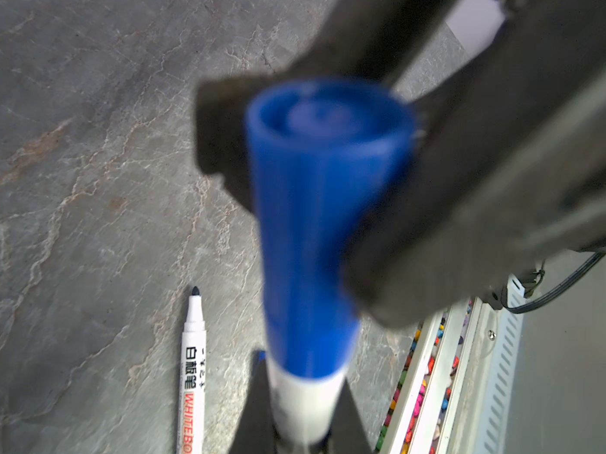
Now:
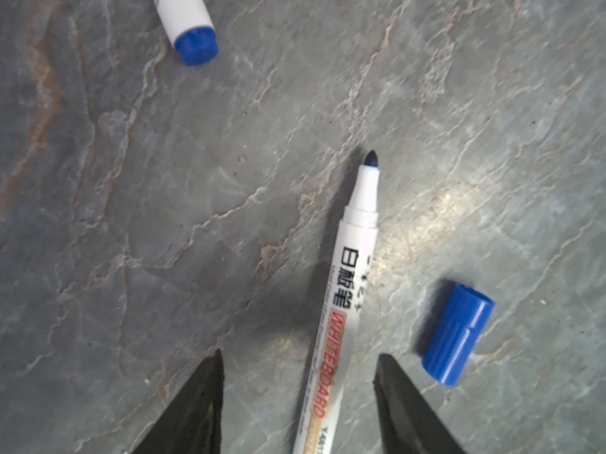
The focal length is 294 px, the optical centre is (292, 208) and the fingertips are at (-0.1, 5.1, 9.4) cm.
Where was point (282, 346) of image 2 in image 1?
[151, 444]
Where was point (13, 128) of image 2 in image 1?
out of view
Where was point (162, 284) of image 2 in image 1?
[42, 428]
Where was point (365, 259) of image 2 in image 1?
[201, 351]
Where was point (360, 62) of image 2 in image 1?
[181, 240]
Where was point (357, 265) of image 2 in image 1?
[196, 356]
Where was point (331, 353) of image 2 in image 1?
[188, 425]
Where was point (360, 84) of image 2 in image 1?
[183, 252]
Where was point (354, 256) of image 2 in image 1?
[193, 351]
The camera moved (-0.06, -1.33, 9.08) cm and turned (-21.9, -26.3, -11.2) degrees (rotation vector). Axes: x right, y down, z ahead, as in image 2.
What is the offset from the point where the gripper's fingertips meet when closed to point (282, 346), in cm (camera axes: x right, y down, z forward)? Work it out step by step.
In image 1: (151, 444)
Lens distortion: small, but non-square pixels can throw off triangulation
Depth by eye ≈ 11.8 cm
Right of the camera ≈ -0.4 cm
Down from the camera ≈ 5.2 cm
From the fingertips = (right, down, depth) - fingertips = (-0.4, 5.2, 11.8) - (-0.1, 5.1, 9.4) = (-0.3, 0.1, 2.4) cm
Between the fingers? no
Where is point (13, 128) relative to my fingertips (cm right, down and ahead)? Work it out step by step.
In image 1: out of view, so can't triangulate
Depth by eye ≈ 10.2 cm
Right of the camera ≈ -9.7 cm
Down from the camera ≈ -2.6 cm
From the fingertips = (right, down, depth) - fingertips = (-9.7, -2.6, 10.2) - (-0.1, 5.1, 9.4) = (-9.6, -7.7, 0.8) cm
Between the fingers? no
